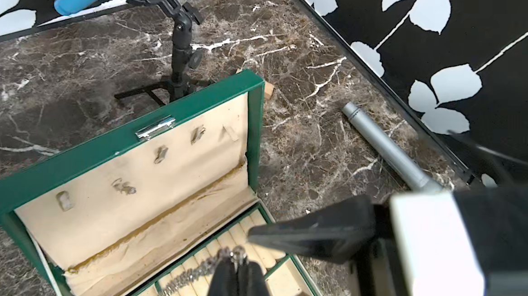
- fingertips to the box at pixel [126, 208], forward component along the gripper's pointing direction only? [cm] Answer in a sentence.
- Along where the gripper points, the separation between its tips and the box is 15.9 centimetres.
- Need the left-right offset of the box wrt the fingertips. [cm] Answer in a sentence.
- Lining my fingers up with the box takes a sideways move of 10.8 centimetres to the left.
